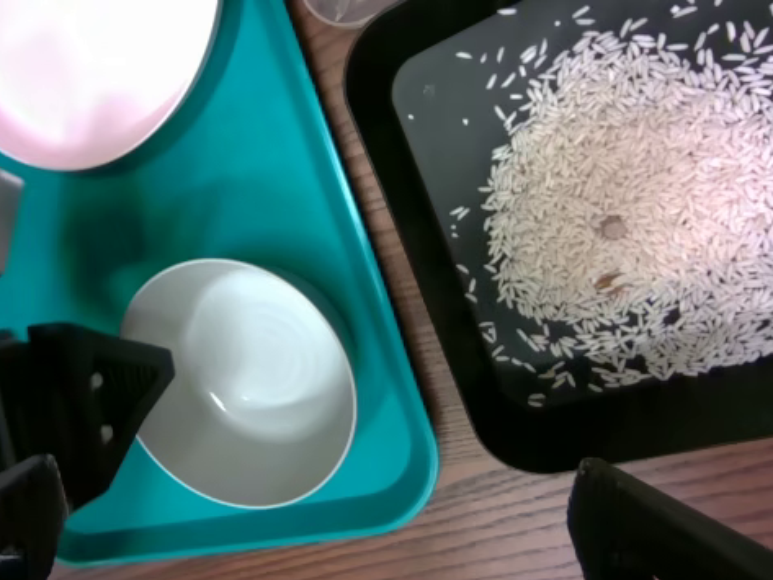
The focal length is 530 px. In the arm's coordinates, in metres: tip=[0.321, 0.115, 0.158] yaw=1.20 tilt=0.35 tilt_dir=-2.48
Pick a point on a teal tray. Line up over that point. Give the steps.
Teal tray: at (229, 190)
Going straight down, the gripper lands at: (419, 290)
Offset right in the image ≈ -0.099 m
Offset up in the image ≈ 0.041 m
Image right, in the arm's axes = (cos(yaw), sin(yaw)) = (cos(1.20), sin(1.20)) = (0.362, 0.932)
Image up, in the arm's axes = (-sin(yaw), cos(yaw)) = (-0.932, 0.362)
Move = offset right × image right + offset up × image up = -0.099 × (0.362, 0.932) + 0.041 × (-0.932, 0.362) = (-0.074, -0.077) m
Target = tip + move = (0.321, 0.115) + (-0.074, -0.077) = (0.247, 0.038) m
Distance to move = √((-0.074)² + (-0.077)²) = 0.107 m
Already lined up (within 0.02 m)? 0.107 ≥ 0.02, so no
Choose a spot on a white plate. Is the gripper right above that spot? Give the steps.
White plate: at (66, 74)
Going straight down, the gripper lands at: (419, 290)
Offset right in the image ≈ -0.188 m
Offset up in the image ≈ 0.100 m
Image right, in the arm's axes = (cos(yaw), sin(yaw)) = (cos(1.20), sin(1.20)) = (0.362, 0.932)
Image up, in the arm's axes = (-sin(yaw), cos(yaw)) = (-0.932, 0.362)
Move = offset right × image right + offset up × image up = -0.188 × (0.362, 0.932) + 0.100 × (-0.932, 0.362) = (-0.161, -0.139) m
Target = tip + move = (0.321, 0.115) + (-0.161, -0.139) = (0.160, -0.024) m
Distance to move = √((-0.161)² + (-0.139)²) = 0.213 m
Lined up (within 0.02 m)? 0.213 ≥ 0.02, so no
